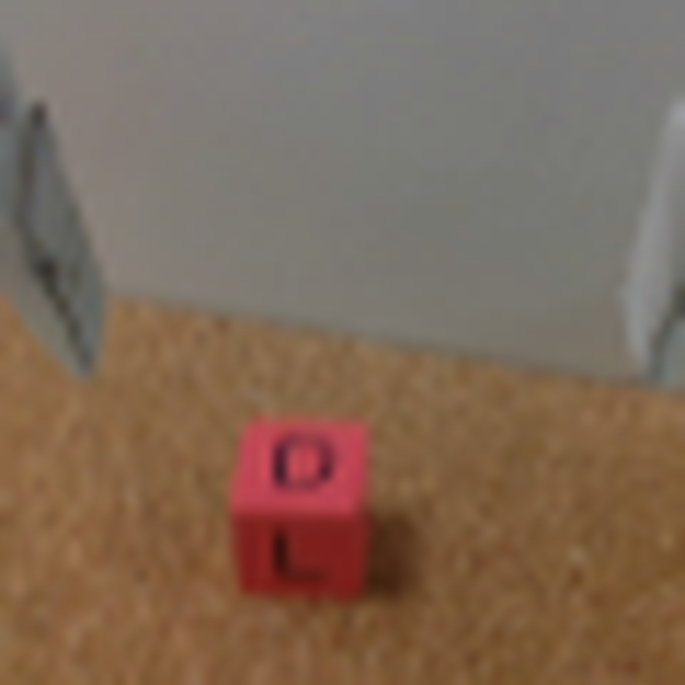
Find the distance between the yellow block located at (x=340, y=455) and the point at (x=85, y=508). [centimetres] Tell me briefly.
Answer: I'd need a view that shows the yellow block, and this one doesn't.
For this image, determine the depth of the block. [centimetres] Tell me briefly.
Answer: The camera is 31.9 cm from the block.
